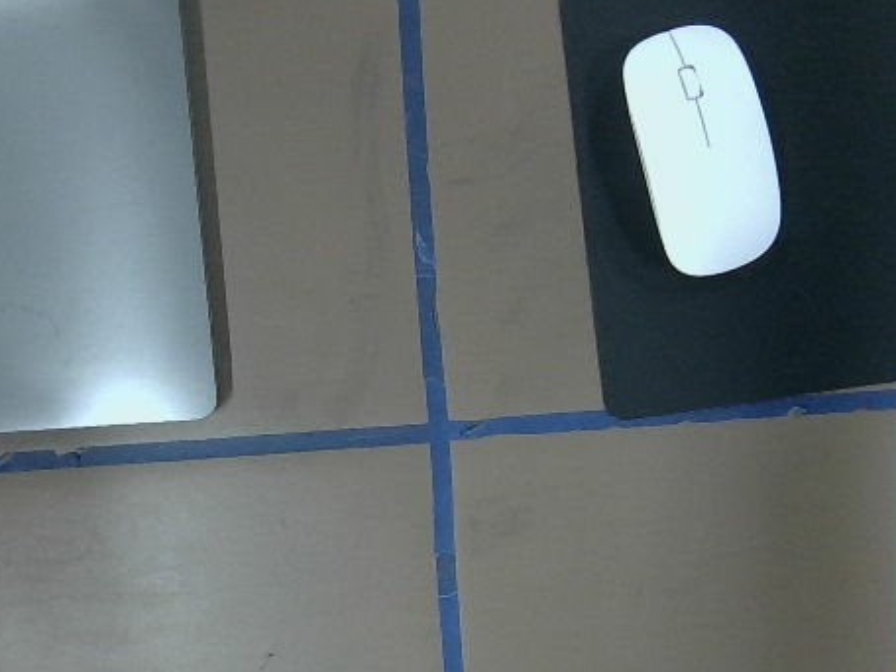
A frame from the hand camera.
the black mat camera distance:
44.5 cm
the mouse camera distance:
40.8 cm
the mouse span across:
5.9 cm
